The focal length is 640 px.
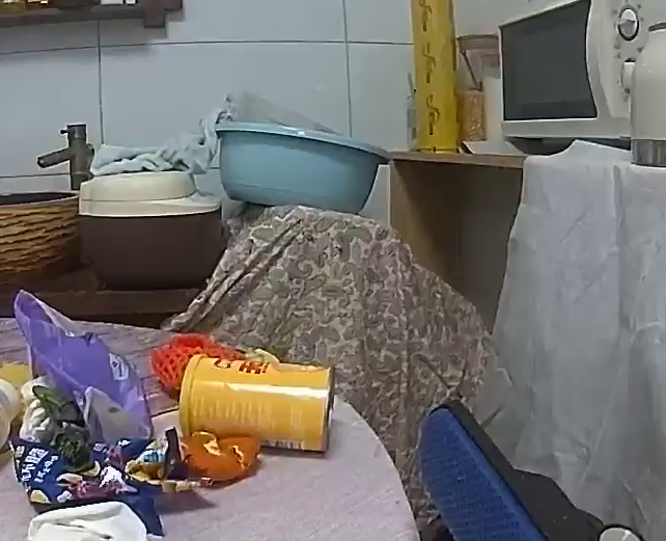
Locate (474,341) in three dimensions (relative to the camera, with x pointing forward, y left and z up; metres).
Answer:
(1.203, -0.276, -0.135)

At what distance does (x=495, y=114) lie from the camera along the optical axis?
1231 millimetres

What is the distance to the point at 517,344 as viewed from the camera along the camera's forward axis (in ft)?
2.994

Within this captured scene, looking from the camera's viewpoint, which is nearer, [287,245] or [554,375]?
[554,375]

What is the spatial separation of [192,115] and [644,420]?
1.166m

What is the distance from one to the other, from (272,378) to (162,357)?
0.499 feet

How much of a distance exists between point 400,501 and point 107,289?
29.23 inches

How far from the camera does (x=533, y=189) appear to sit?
91.8 cm

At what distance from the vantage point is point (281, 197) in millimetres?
1137

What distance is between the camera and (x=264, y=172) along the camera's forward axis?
3.717 ft

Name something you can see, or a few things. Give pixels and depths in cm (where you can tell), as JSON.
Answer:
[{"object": "toppled yellow canister", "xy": [257, 400], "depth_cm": 46.2}, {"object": "upright purple bag", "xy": [81, 367]}]

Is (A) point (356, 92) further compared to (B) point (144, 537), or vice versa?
(A) point (356, 92)

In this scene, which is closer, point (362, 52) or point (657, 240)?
point (657, 240)

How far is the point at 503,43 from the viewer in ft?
3.806

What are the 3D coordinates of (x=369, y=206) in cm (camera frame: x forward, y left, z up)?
(158.6, -9.4, 15.8)

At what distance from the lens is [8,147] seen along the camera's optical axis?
4.340 feet

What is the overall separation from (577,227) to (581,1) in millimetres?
368

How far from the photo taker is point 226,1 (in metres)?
1.395
